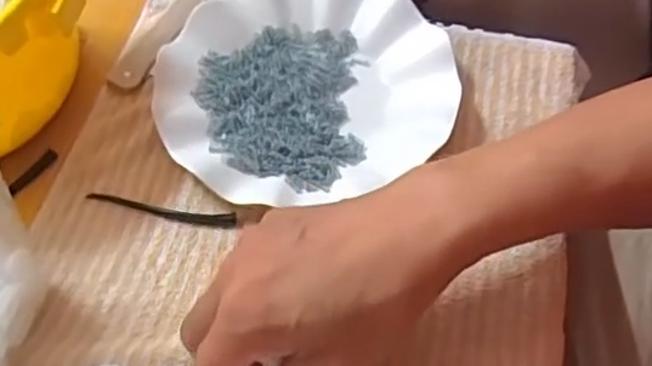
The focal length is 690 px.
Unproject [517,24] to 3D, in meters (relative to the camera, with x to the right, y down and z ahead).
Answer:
(0.371, -0.307, 1.326)

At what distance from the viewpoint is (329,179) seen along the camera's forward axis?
392 mm

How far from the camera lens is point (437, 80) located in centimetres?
42.7

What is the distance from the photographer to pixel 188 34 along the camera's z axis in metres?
0.447

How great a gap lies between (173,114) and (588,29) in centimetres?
109.8

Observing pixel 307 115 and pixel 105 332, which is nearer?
pixel 105 332

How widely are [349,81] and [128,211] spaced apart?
0.159 meters

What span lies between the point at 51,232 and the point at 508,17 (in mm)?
1116

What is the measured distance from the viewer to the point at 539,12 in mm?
1314

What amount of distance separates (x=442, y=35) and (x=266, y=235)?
0.206 meters

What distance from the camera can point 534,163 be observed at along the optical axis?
12.28 inches

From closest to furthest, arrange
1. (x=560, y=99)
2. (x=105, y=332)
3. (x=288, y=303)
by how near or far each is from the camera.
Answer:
(x=288, y=303), (x=105, y=332), (x=560, y=99)

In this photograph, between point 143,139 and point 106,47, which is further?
point 106,47

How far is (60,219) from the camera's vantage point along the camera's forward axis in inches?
15.70

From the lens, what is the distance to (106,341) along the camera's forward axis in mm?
357

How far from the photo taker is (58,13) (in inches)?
14.21

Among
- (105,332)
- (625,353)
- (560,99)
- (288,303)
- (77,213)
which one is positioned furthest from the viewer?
(625,353)

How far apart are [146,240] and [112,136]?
0.080 m

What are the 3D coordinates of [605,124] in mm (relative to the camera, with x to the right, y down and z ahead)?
(133, -28, 326)

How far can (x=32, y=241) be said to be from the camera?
391mm

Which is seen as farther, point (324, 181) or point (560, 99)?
point (560, 99)

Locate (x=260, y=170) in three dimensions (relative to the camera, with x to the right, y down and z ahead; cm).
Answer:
(-3.8, -0.7, 39.4)

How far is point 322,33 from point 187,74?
96 mm
